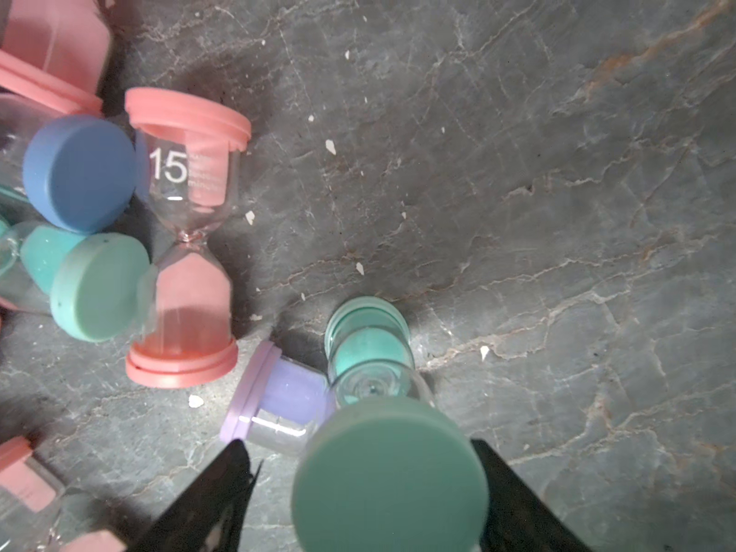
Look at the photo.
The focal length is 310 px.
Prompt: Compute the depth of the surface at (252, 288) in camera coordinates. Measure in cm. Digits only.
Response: 15.8

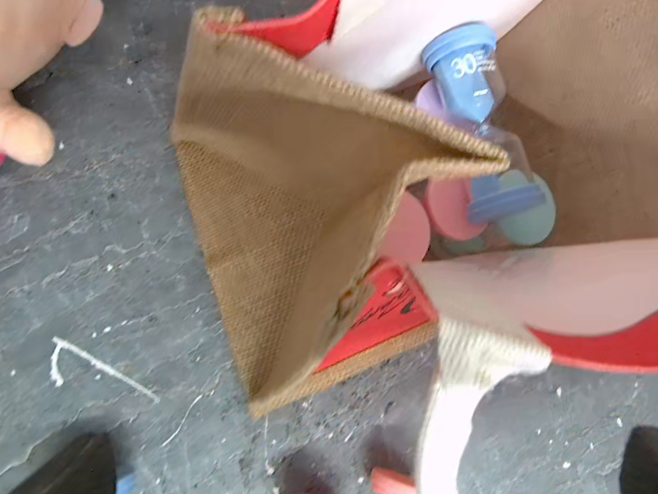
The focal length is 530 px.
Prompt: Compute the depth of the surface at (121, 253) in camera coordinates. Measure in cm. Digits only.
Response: 34.9

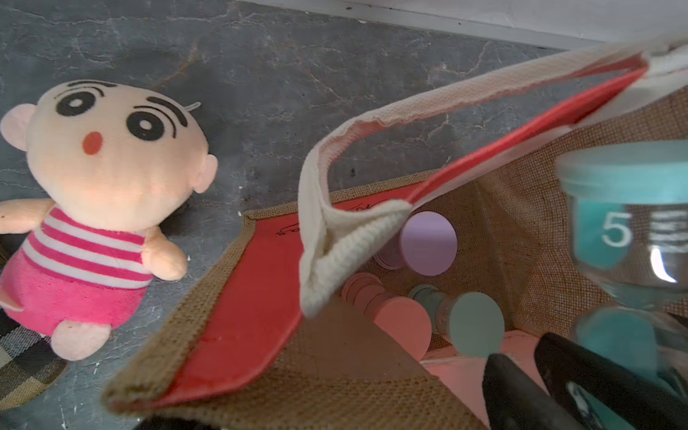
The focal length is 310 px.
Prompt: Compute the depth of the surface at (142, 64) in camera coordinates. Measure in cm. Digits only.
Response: 29.9

